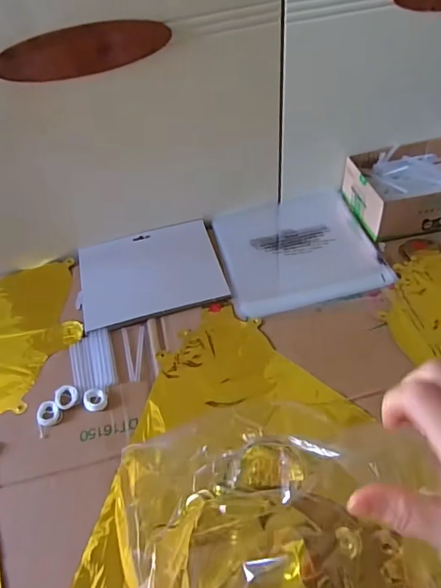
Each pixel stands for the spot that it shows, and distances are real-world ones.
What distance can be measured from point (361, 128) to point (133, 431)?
0.571 metres

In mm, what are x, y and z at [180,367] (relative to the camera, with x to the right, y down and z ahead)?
(-48, 88, 539)

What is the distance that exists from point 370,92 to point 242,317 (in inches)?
16.31

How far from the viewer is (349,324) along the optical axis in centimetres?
55.8

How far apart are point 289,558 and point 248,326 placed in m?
0.334

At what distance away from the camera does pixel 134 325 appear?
0.583 meters

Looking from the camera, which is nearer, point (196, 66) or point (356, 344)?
point (356, 344)

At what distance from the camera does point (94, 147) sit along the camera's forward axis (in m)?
0.615

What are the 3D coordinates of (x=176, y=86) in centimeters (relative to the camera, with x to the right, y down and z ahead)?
(-6.3, -29.9, 64.8)

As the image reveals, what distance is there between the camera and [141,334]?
572 mm

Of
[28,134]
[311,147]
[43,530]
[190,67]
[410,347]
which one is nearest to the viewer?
[43,530]

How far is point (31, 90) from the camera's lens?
1.801 feet

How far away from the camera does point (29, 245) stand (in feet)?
2.198

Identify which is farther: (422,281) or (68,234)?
(68,234)

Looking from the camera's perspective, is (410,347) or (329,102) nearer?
(410,347)

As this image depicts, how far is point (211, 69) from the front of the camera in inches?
25.78

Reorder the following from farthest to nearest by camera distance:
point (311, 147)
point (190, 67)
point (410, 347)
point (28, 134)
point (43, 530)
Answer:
point (311, 147) → point (190, 67) → point (28, 134) → point (410, 347) → point (43, 530)

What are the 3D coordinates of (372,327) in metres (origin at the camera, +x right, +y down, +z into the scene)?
(0.186, 0.041, 0.551)

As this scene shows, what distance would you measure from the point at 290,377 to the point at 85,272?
33.3 cm

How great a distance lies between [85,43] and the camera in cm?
48.1

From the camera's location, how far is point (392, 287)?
0.594 metres

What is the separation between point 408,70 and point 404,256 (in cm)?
28.6

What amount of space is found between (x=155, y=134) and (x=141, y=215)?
12.0 centimetres
